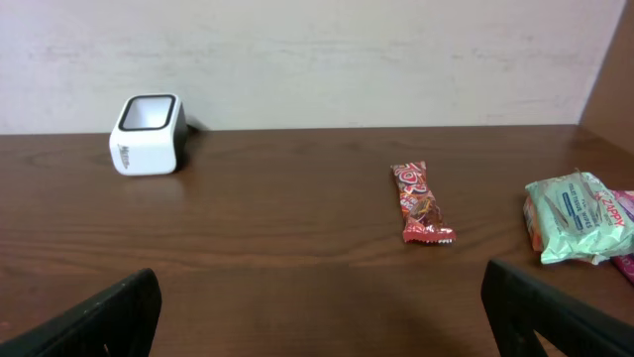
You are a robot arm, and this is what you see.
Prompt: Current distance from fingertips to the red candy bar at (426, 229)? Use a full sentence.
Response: From the end effector fingertips to the red candy bar at (426, 229) it is 10.7in.

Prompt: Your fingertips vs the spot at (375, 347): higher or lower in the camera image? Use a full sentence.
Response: In the camera image, the fingertips appear higher than the spot at (375, 347).

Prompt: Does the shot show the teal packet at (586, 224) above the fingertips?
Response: Yes.

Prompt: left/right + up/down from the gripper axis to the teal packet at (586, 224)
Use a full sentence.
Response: It's 10.0in to the right and 3.7in down in the gripper's frame.

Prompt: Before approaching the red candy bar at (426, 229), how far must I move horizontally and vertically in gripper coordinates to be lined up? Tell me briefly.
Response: It's 4.6in to the right and 4.7in down.

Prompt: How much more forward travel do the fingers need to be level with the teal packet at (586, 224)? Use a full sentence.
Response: Along the gripper's pointing direction, the teal packet at (586, 224) lies ahead of the fingertips by 7.2in.

